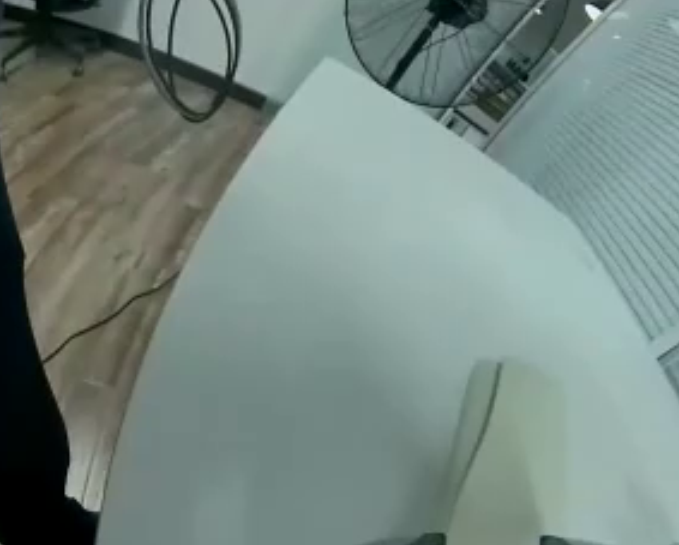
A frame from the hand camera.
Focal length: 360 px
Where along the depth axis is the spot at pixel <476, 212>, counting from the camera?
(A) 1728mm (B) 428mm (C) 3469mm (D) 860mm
(B) 428mm
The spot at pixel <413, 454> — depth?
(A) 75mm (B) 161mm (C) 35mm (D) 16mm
(B) 161mm
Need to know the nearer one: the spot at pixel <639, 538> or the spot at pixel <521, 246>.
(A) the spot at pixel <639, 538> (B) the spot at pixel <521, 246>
(A) the spot at pixel <639, 538>
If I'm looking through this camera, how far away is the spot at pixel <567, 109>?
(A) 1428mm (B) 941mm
(B) 941mm
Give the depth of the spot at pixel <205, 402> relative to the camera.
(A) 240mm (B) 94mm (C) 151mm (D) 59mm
(C) 151mm
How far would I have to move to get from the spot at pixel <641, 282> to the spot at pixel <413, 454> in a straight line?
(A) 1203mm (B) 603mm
(B) 603mm
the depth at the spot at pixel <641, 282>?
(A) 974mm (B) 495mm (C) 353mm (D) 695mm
(B) 495mm
